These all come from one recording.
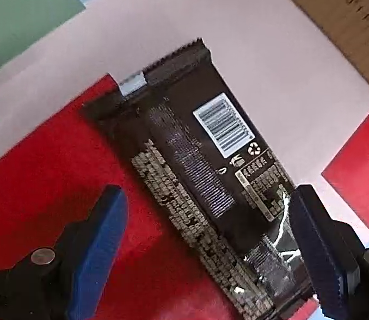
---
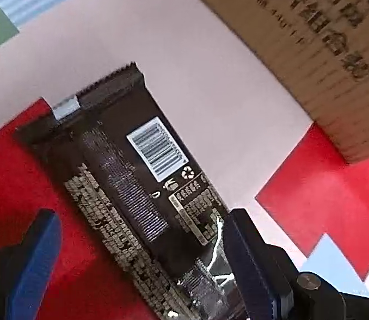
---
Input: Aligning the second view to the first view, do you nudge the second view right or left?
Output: right
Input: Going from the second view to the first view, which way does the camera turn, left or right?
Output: left
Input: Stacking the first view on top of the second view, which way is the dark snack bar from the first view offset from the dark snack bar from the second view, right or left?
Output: right
